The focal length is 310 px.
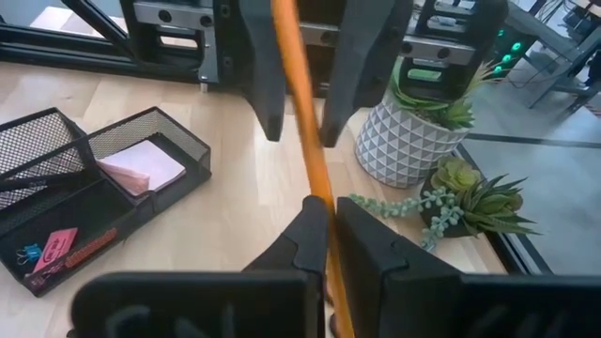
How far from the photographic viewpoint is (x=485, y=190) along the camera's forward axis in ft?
1.189

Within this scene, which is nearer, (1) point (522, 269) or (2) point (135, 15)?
(2) point (135, 15)

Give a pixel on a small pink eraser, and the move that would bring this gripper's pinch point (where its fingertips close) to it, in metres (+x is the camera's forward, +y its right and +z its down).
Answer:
[58, 243], offset (0.182, -0.243, 0.054)

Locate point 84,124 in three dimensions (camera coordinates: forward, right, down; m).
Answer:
(0.410, -0.293, -0.060)

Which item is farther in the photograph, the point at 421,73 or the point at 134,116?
the point at 134,116

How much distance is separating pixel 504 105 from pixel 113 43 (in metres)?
3.605

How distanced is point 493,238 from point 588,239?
2.345m

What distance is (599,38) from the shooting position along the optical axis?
9.997 feet

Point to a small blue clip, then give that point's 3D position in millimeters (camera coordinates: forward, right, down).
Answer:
(28, 253), at (280, -252, 80)

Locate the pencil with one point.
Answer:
[305, 141]

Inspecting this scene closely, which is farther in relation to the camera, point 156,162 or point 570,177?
point 570,177

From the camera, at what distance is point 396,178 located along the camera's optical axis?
1.485ft

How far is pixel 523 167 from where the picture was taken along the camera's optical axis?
96.03 inches

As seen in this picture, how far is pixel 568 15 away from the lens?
3.375m

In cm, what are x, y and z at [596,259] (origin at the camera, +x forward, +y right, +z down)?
(192.9, 190.2, 58.4)

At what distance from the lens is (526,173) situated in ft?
7.873

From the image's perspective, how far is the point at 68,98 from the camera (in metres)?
0.433

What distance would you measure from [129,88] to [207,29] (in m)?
0.395

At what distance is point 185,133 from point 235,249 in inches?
6.10

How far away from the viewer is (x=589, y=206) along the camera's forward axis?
229.8 centimetres
